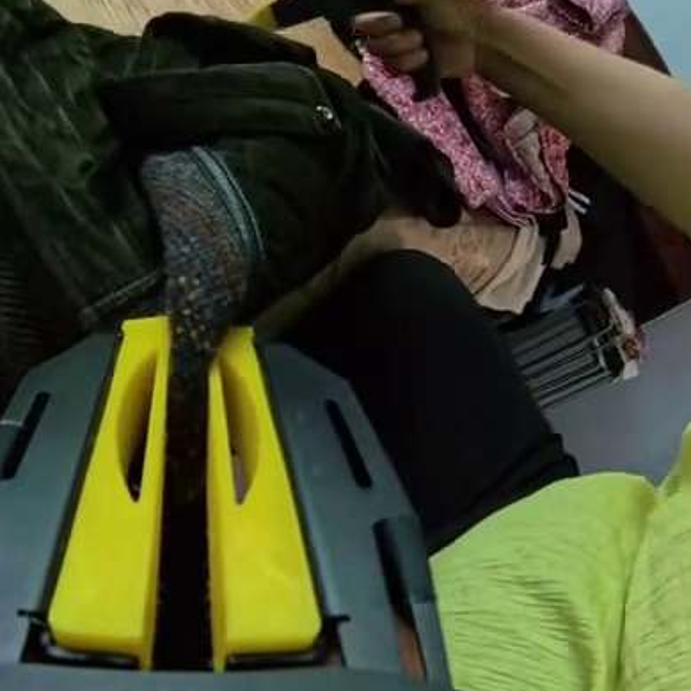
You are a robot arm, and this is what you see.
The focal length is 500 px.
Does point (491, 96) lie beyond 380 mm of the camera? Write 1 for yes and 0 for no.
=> 1
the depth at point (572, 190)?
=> 102.4 cm
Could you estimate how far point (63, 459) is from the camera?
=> 7.3 cm
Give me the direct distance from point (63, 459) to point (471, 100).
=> 100.4 cm
